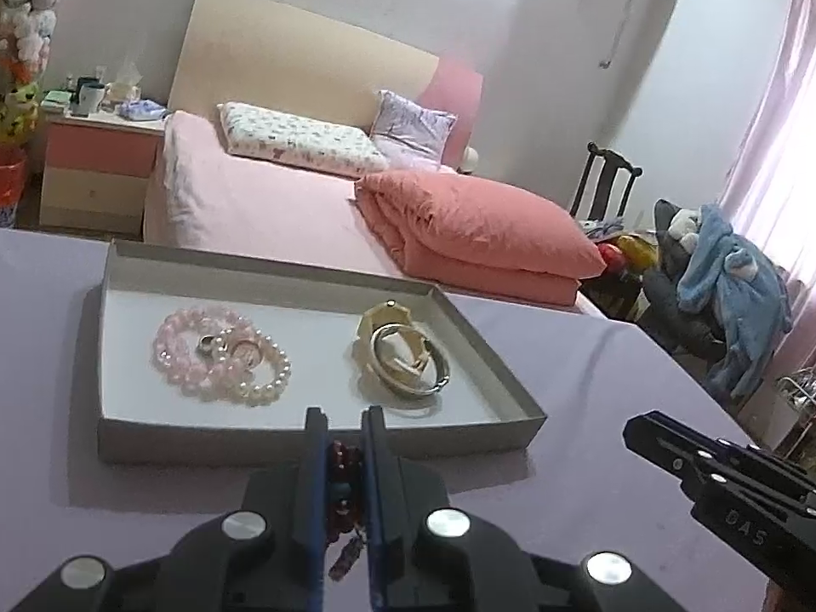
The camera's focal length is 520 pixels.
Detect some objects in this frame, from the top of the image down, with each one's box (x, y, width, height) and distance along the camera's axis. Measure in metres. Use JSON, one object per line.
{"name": "white patterned pillow", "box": [370, 90, 87, 80], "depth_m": 2.299}
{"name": "white patterned pillow", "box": [218, 102, 170, 76], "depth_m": 1.795}
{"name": "pink bed", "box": [144, 112, 257, 165], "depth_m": 1.395}
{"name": "pink folded quilt", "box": [355, 169, 249, 137], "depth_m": 1.350}
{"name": "blue blanket", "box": [678, 205, 115, 197], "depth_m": 1.612}
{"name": "shallow white box", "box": [98, 243, 447, 223], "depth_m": 0.468}

